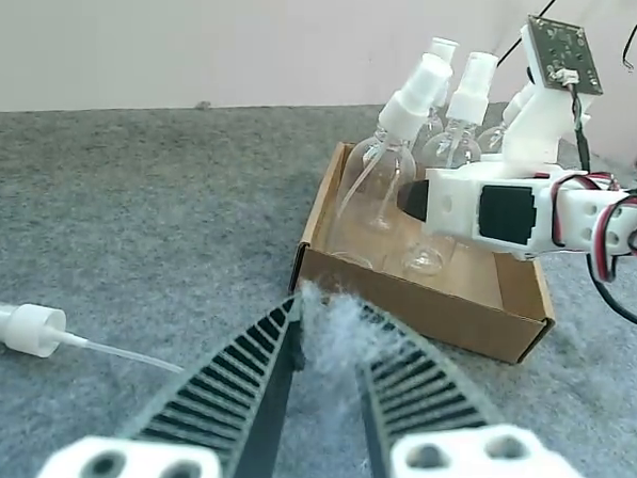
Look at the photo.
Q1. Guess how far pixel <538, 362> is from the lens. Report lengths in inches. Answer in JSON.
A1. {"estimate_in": 12.0}

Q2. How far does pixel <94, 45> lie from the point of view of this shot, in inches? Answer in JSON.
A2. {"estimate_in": 15.9}

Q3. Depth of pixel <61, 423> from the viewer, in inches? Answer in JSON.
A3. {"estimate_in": 8.2}

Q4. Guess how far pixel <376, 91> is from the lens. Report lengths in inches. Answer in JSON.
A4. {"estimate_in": 22.9}

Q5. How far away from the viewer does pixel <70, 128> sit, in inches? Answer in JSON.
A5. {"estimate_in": 15.6}

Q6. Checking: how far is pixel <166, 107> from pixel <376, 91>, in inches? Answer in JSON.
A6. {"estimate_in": 9.9}

